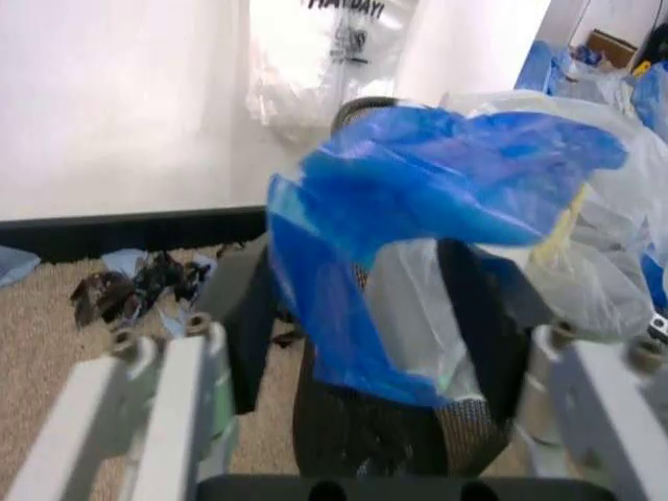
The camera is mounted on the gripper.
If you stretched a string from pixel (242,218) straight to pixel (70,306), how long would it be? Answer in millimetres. 232
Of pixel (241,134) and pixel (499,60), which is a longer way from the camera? pixel (499,60)
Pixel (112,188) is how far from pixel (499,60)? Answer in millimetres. 696
